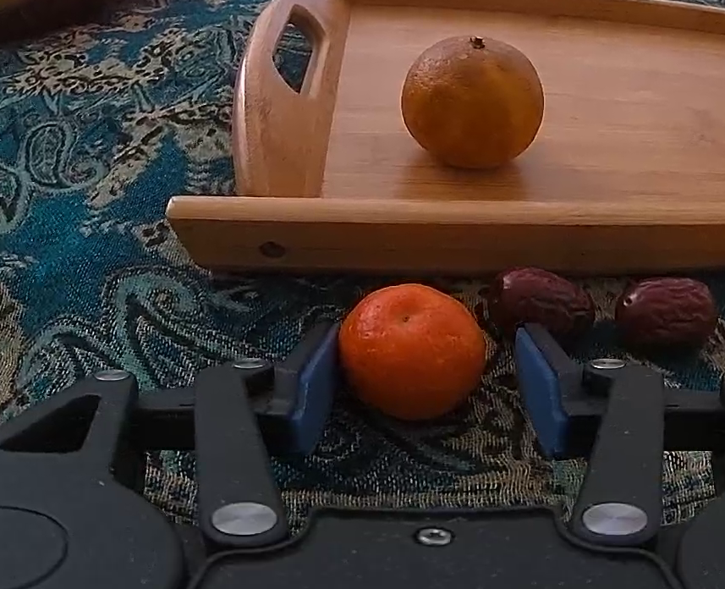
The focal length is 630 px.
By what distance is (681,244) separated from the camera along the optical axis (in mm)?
185

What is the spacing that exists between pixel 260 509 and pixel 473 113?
170 mm

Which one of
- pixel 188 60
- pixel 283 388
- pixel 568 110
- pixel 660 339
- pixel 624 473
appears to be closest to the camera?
pixel 624 473

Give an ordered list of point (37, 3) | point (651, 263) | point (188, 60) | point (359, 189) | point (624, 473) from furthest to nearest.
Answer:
point (37, 3) → point (188, 60) → point (359, 189) → point (651, 263) → point (624, 473)

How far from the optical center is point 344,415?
160mm

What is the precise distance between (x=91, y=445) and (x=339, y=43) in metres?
0.29

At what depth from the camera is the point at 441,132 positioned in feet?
0.70

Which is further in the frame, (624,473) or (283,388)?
(283,388)

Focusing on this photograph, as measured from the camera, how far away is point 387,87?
287mm

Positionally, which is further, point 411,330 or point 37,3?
point 37,3

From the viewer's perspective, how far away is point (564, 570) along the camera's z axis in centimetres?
5.7

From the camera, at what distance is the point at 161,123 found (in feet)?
0.87

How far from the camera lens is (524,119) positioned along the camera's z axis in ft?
0.69

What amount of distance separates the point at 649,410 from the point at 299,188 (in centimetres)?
15.3

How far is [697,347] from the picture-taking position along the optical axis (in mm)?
169

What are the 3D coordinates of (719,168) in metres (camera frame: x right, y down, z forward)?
(0.154, -0.050, 0.238)

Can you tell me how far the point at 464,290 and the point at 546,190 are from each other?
0.06 meters

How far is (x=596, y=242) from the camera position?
0.19 m

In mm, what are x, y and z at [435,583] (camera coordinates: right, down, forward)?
(6, 29, 57)

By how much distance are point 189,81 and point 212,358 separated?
180mm

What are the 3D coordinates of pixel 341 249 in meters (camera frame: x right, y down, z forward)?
(-0.006, -0.014, 0.190)

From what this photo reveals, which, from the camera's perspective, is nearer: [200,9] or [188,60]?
[188,60]

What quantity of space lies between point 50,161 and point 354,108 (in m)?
0.14
